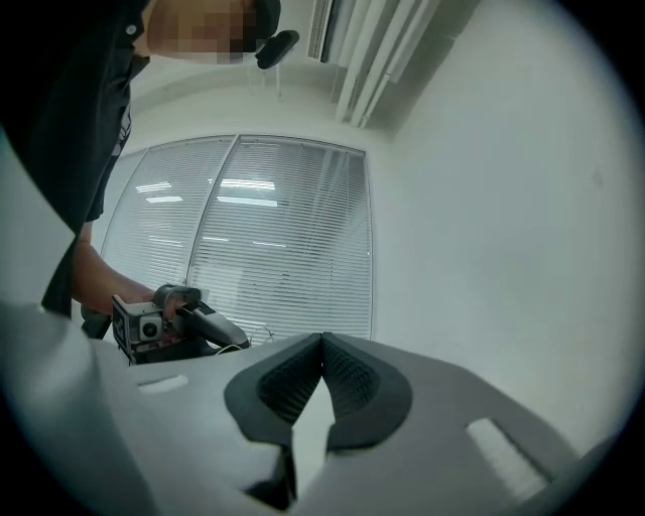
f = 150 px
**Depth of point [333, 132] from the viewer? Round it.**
98cm.

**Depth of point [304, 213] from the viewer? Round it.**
84cm.

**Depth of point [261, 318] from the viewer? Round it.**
69cm.

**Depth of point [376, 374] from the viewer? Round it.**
6cm.

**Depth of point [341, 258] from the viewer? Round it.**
83cm.

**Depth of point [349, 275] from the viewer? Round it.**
82cm.

